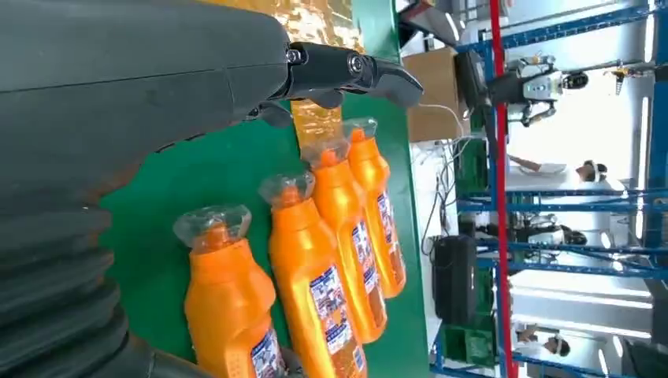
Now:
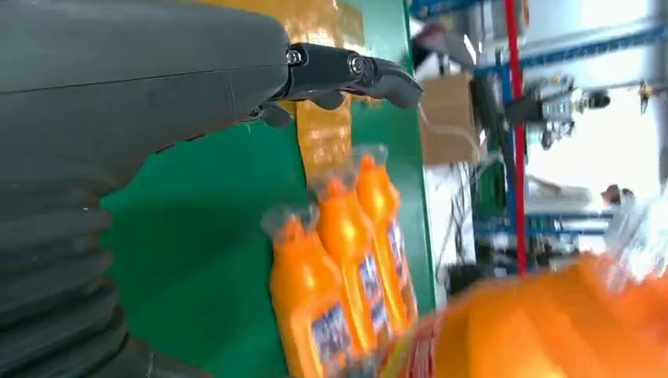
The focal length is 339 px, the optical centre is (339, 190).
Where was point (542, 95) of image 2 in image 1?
[523, 74]
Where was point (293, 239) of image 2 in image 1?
[290, 204]
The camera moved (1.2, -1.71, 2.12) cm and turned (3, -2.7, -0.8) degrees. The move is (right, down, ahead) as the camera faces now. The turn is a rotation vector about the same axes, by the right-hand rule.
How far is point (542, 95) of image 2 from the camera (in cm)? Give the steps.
In image 1: (523, 74)
Lens distortion: small
With the camera's turn undone = (523, 74) rotated by (-3, 2.7, 0.8) degrees = (543, 93)
Disparity in y = 93 − 95 = -2 px, too small to triangulate
Depth ≈ 383.9 cm
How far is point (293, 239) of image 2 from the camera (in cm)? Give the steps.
In image 1: (290, 204)
Lens distortion: small
With the camera's turn undone = (290, 204) rotated by (-3, 2.7, 0.8) degrees = (306, 221)
Disparity in y = 221 − 239 = -18 px
Pixels from centre = 221 − 190 = 31 px
Depth = (focal length × move down − pixels from centre × move ahead) / disparity = (339 × (-1.71) − 31 × 2.12) / (-18) = (-579.69 − 65.72) / (-18) = -645.41 / (-18) = 35.9 cm
